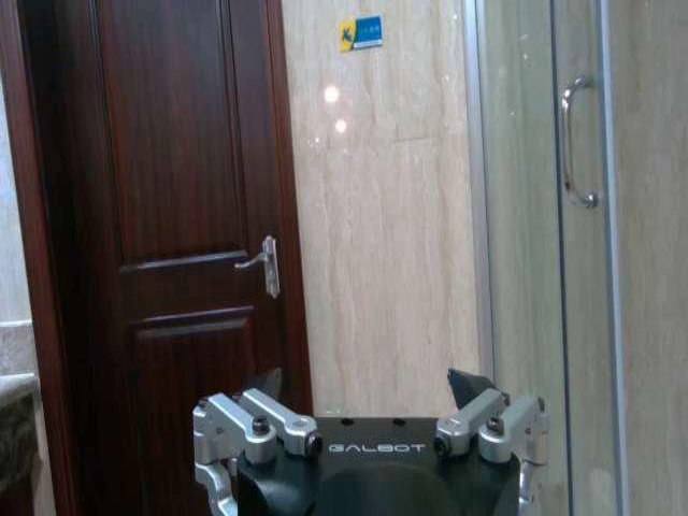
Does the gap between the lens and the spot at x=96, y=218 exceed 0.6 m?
Yes
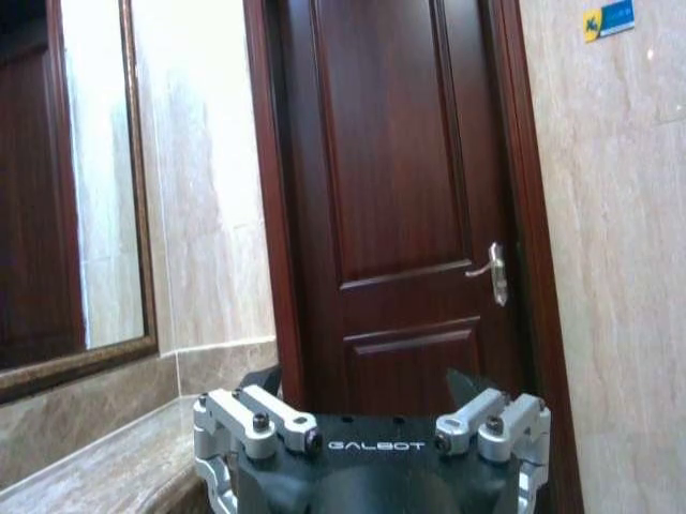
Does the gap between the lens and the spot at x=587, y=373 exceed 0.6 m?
Yes
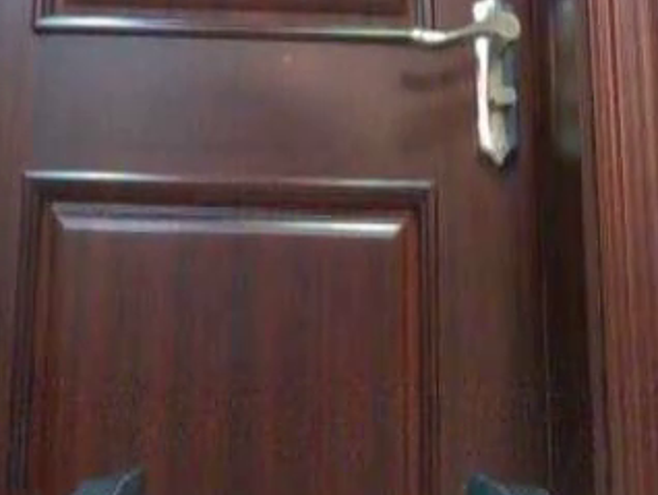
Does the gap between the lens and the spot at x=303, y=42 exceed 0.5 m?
Yes
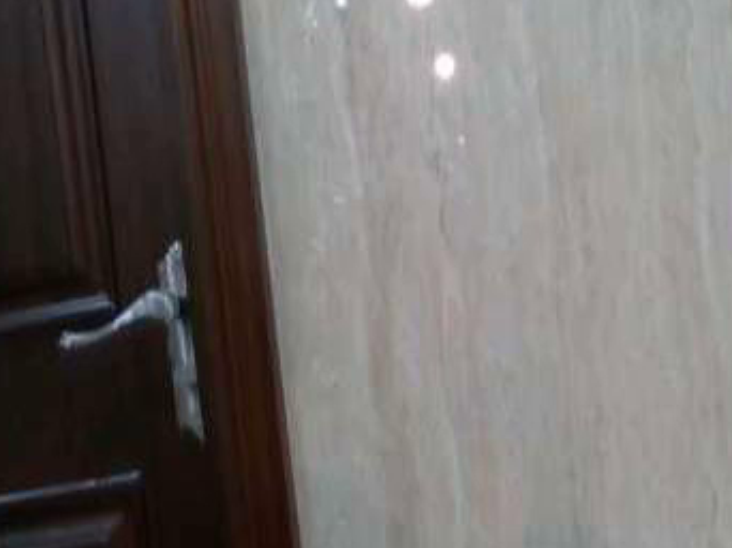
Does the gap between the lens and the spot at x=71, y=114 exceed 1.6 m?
No
